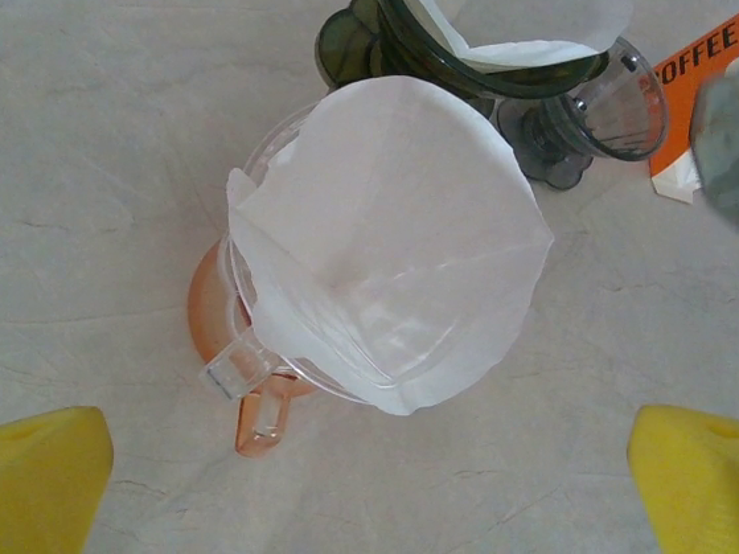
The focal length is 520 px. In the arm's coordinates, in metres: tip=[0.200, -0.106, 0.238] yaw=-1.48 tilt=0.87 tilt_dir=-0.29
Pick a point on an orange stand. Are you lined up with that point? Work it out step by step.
Orange stand: pixel (208, 303)
Where the gripper would land, going straight down: (204, 424)
Offset right in the picture ≈ -0.005 m
Offset up in the picture ≈ 0.066 m
Picture right, in the arm's axes = (cos(yaw), sin(yaw)) = (cos(-1.48), sin(-1.48)) = (0.091, -0.996)
Picture up, in the arm's axes = (-sin(yaw), cos(yaw)) = (0.996, 0.091)
Move = offset right * picture right + offset up * picture up = -0.005 * (0.091, -0.996) + 0.066 * (0.996, 0.091) = (0.065, 0.011) m
New position = tip + move = (0.200, -0.106) + (0.065, 0.011) = (0.265, -0.095) m
Length of the move = sqrt(0.065^2 + 0.011^2) = 0.066 m
Lined up (within 0.02 m)? 0.066 >= 0.02, so no
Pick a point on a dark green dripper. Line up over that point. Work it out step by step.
Dark green dripper: pixel (425, 39)
Where the gripper would land, going straight down: (204, 424)
Offset right in the picture ≈ 0.036 m
Offset up in the picture ≈ 0.124 m
Picture right, in the arm's axes = (cos(yaw), sin(yaw)) = (cos(-1.48), sin(-1.48)) = (0.091, -0.996)
Picture up, in the arm's axes = (-sin(yaw), cos(yaw)) = (0.996, 0.091)
Move = offset right * picture right + offset up * picture up = 0.036 * (0.091, -0.996) + 0.124 * (0.996, 0.091) = (0.127, -0.025) m
New position = tip + move = (0.200, -0.106) + (0.127, -0.025) = (0.327, -0.131) m
Length of the move = sqrt(0.127^2 + (-0.025)^2) = 0.129 m
Lined up before moving (within 0.02 m)? 0.129 >= 0.02, so no
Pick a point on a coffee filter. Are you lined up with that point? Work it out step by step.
Coffee filter: pixel (393, 250)
Where the gripper would land, going straight down: (204, 424)
Offset right in the picture ≈ 0.046 m
Offset up in the picture ≈ 0.063 m
Picture right, in the arm's axes = (cos(yaw), sin(yaw)) = (cos(-1.48), sin(-1.48)) = (0.091, -0.996)
Picture up, in the arm's axes = (-sin(yaw), cos(yaw)) = (0.996, 0.091)
Move = offset right * picture right + offset up * picture up = 0.046 * (0.091, -0.996) + 0.063 * (0.996, 0.091) = (0.067, -0.040) m
New position = tip + move = (0.200, -0.106) + (0.067, -0.040) = (0.267, -0.146) m
Length of the move = sqrt(0.067^2 + (-0.040)^2) = 0.078 m
Lined up (within 0.02 m)? 0.078 >= 0.02, so no
